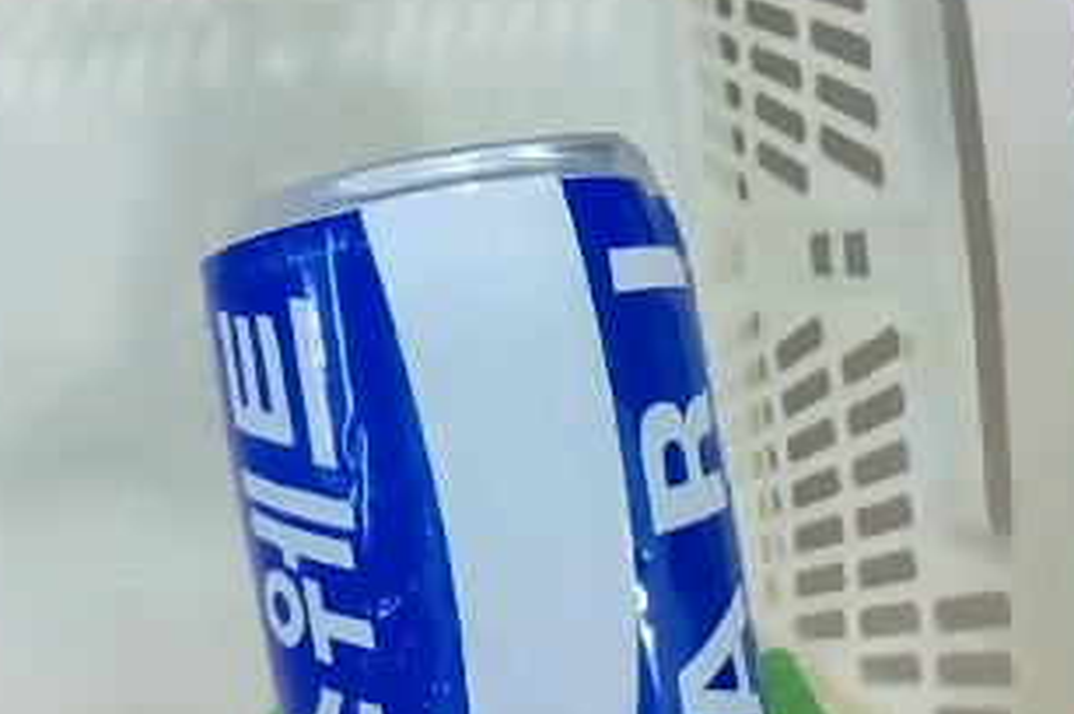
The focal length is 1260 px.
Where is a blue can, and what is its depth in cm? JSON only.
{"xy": [463, 383], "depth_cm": 10.6}
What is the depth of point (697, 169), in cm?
34.8
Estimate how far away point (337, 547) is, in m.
0.109
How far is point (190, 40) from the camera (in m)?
0.325
